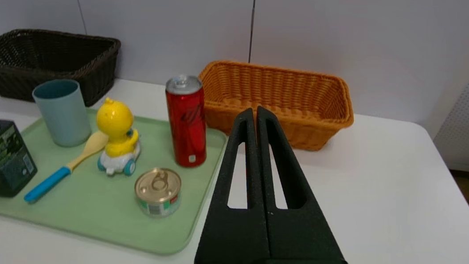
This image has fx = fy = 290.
Compared with the right side of the image, does the left side show more or less of the tin lid located at [157, 183]? -> More
Reading the image from its top edge downward, does the tin lid located at [157, 183] come before the can located at [185, 92]? -> No
